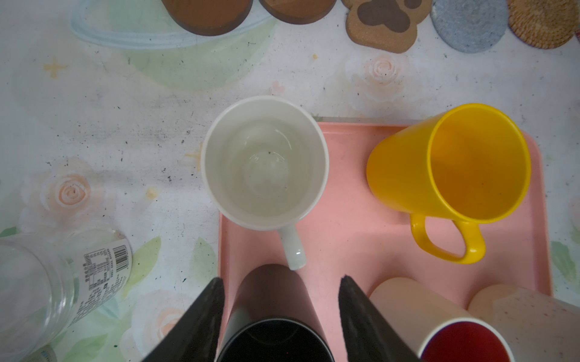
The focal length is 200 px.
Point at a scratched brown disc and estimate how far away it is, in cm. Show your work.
Pixel: (204, 17)
Endpoints: (172, 17), (245, 17)
Span in pixels = 245 − 172 = 73 px
True span ≈ 8.2 cm
Distance = focal length × true span ÷ span in pixels = 200 × 8.2 ÷ 73 = 22.5 cm
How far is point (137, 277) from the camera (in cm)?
21.7
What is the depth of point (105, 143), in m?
0.225
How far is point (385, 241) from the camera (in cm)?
23.6
